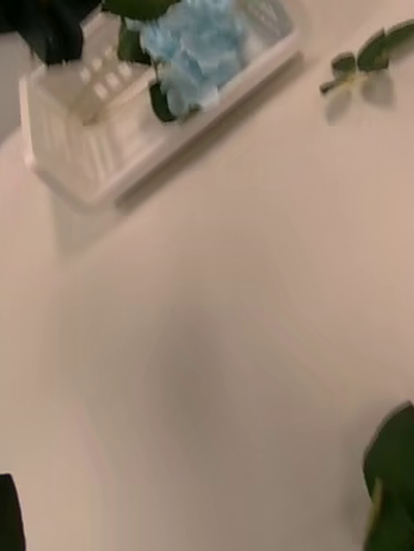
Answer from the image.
viewer distance to the spot at (129, 481) - 49 cm
direct distance the spot at (44, 218)–the spot at (129, 481) - 45 cm
distance from camera to the spot at (142, 258) - 63 cm
farther from lens, the spot at (274, 324) or the spot at (129, 264) - the spot at (129, 264)
the spot at (44, 218) distance from lens - 81 cm
the spot at (51, 110) camera depth - 80 cm
the spot at (336, 404) depth estimate - 41 cm
